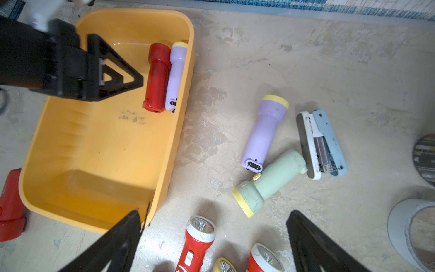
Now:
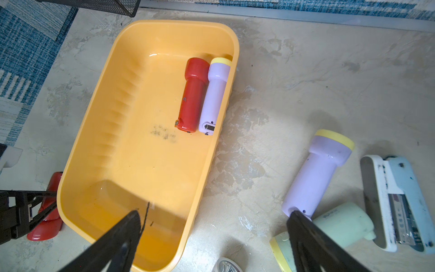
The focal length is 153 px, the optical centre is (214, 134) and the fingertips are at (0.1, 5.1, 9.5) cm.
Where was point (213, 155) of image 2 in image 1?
[178, 128]
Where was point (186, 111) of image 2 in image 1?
[152, 92]
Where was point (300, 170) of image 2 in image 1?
[252, 130]
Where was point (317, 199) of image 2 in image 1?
[265, 149]
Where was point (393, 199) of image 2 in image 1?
[317, 140]
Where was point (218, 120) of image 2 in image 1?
[180, 95]
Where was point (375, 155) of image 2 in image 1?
[304, 111]
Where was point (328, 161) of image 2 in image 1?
[271, 119]
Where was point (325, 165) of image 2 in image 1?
[269, 122]
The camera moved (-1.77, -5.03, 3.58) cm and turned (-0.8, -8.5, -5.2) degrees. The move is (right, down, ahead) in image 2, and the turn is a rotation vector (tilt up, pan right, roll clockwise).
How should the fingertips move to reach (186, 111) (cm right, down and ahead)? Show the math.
Same point in image 1: (152, 92)
Lens distortion: small, but non-square pixels can throw off triangulation
Estimated depth: about 27.4 cm
Right of the camera: about -5.1 cm
Down from the camera: about -3.9 cm
Offset = (right, down, depth) - fingertips = (-5.1, -3.9, 27.4) - (0.1, 5.1, 9.5) = (-5.2, -9.0, 17.9) cm
Between the fingers? no
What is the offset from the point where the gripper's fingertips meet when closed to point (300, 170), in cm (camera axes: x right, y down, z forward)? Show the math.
Same point in image 1: (252, 130)
Lens distortion: small, but non-square pixels can throw off triangulation
Estimated depth: about 22.0 cm
Right of the camera: about 12.3 cm
Down from the camera: about 4.8 cm
Offset = (right, down, depth) - fingertips = (12.3, 4.8, 22.0) - (0.1, 5.1, 9.5) = (12.2, -0.3, 12.5) cm
Between the fingers? no
